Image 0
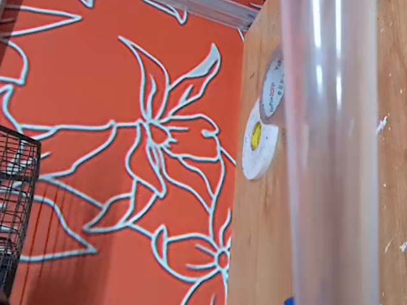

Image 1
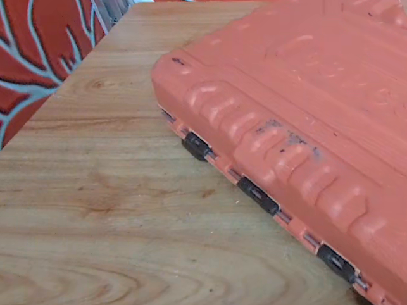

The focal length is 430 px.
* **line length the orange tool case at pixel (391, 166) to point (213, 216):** 127 millimetres
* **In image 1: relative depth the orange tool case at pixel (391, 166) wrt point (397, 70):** -52 millimetres
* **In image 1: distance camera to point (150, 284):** 267 millimetres
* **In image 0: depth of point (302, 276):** 66 millimetres
